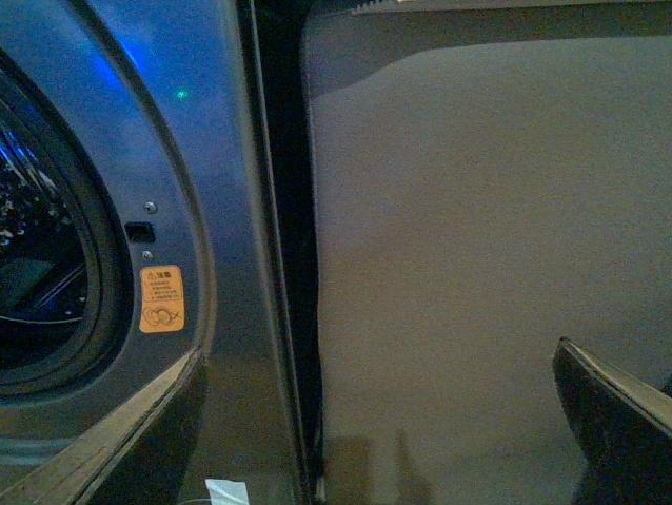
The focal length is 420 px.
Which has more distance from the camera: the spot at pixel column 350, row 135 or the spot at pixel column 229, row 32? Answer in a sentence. The spot at pixel column 350, row 135 is further.
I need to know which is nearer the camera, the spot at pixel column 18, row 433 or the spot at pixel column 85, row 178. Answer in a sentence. It's the spot at pixel column 85, row 178.
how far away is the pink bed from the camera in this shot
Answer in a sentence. I can't tell, because I don't see any pink bed.
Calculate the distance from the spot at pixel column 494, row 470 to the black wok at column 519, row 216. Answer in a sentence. The camera can't see the black wok from here.
